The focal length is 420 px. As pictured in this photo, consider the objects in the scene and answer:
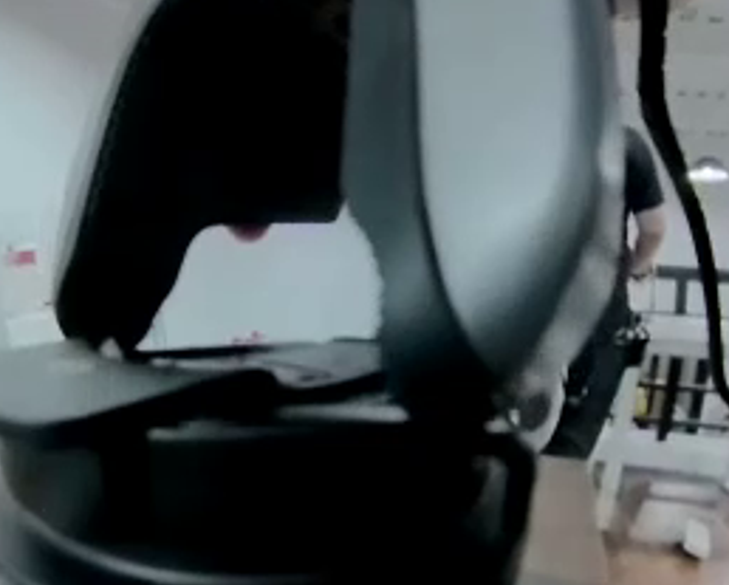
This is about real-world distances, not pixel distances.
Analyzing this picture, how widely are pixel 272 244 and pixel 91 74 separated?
182.1cm

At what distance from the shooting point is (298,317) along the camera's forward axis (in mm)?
3670

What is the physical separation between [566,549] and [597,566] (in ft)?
0.086

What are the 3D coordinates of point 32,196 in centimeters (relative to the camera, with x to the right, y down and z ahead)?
(-144.1, -50.3, 153.0)

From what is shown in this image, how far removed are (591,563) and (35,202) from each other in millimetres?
2157

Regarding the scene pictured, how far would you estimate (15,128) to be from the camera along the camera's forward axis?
1.441 metres

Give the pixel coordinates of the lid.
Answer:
[238,498]

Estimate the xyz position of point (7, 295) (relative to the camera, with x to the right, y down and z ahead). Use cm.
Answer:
(-135.1, -4.3, 126.0)

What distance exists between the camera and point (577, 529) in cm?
30.7

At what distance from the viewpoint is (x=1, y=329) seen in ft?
4.424

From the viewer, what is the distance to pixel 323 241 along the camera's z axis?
161.21 inches

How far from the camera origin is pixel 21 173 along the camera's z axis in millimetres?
1477

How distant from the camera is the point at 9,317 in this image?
1266 millimetres

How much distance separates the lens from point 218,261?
2743 mm
